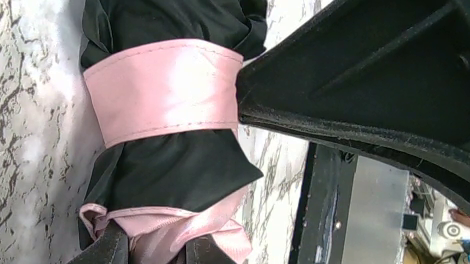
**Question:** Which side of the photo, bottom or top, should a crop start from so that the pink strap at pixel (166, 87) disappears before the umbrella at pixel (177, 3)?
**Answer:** bottom

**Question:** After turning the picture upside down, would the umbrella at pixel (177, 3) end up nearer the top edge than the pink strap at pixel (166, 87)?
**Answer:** no

